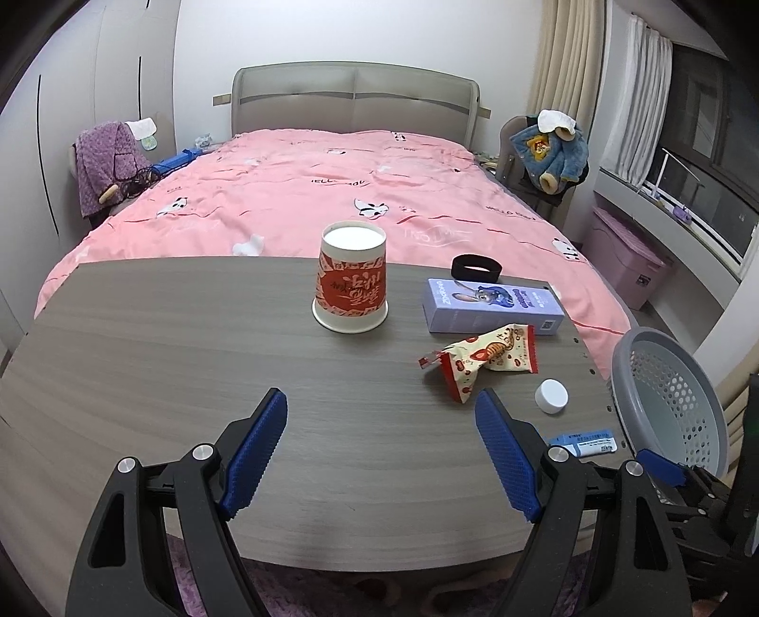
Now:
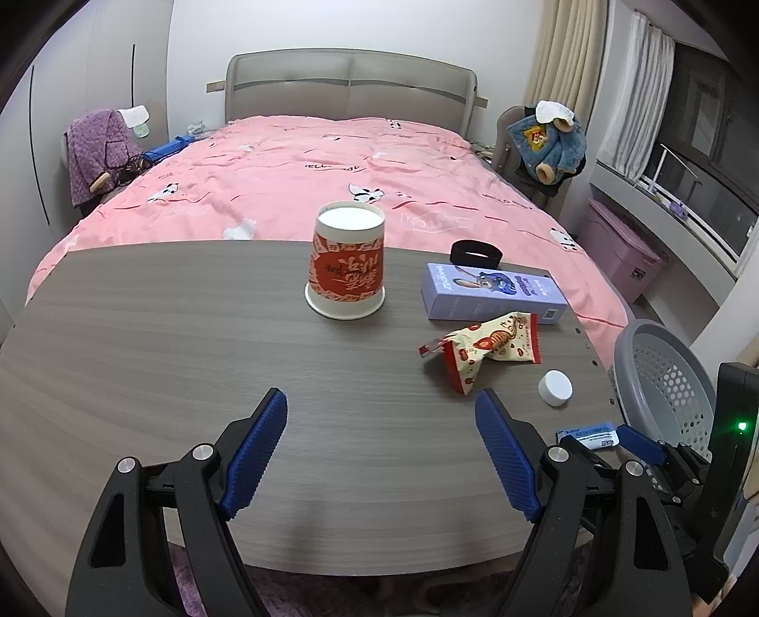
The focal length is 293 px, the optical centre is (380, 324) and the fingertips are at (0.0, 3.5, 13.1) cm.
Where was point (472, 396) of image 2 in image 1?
[470, 403]
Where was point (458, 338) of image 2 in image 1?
[456, 350]
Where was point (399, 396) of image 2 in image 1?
[400, 404]
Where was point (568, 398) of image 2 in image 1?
[563, 406]
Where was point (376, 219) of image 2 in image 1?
[378, 238]
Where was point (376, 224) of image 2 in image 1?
[378, 243]
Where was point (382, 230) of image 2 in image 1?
[384, 249]
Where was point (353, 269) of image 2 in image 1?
[357, 286]
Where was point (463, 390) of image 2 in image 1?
[460, 399]
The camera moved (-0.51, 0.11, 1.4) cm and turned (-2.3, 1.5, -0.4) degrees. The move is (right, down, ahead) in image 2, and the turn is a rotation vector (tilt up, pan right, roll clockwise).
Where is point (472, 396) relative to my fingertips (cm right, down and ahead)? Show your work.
In image 1: (470, 403)
Lens distortion: small
Corrected for the turn = (470, 403) rotated by (2.3, -1.5, 0.4) degrees = (460, 391)
Parallax in x = 460 − 472 = -12 px
Pixels from centre = 460 − 380 = 80 px
Depth = (focal length × move right − pixels from centre × move ahead) ÷ parallax = (293 × (-0.51) − 80 × 1.4) ÷ (-12) = (-149.43 − 112) ÷ (-12) = -261.43 ÷ (-12) = 21.8 cm
Right of the camera ≈ 7.3 cm
Down from the camera ≈ 5.7 cm
Offset = (right, down, depth) − fingertips = (7.3, 5.7, 21.8) − (0.0, 3.5, 13.1) = (7.3, 2.2, 8.7) cm
Between the fingers? no
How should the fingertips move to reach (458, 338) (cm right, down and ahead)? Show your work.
In image 1: (456, 350)
Lens distortion: too large to triangulate
Depth by eye ≈ 19.8 cm
Right of the camera = (x − centre x) × depth ÷ focal length = (458 − 380) × 19.8 ÷ 293 = 5.3 cm
Down from the camera = (y − centre y) × depth ÷ focal length = (338 − 324) × 19.8 ÷ 293 = 0.9 cm
Offset = (right, down, depth) − fingertips = (5.3, 0.9, 19.8) − (0.0, 3.5, 13.1) = (5.3, -2.6, 6.7) cm
Between the fingers? no
